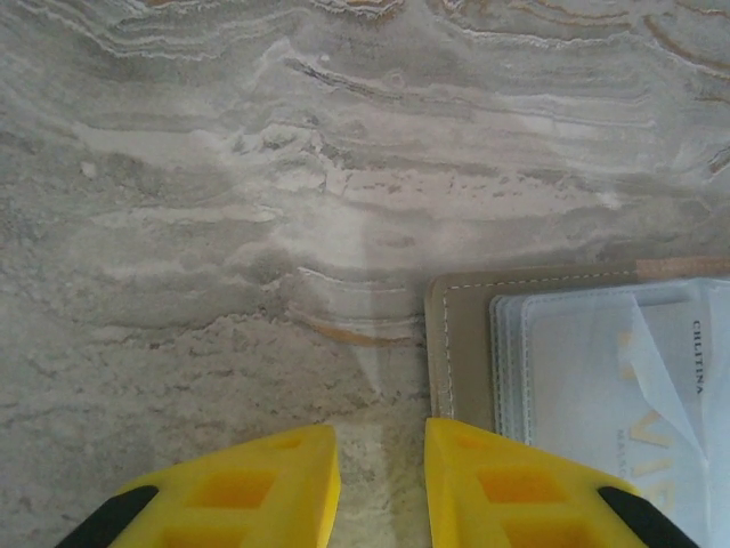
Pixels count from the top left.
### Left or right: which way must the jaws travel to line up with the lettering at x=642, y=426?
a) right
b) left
a) right

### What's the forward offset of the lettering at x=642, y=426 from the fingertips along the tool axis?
11 millimetres

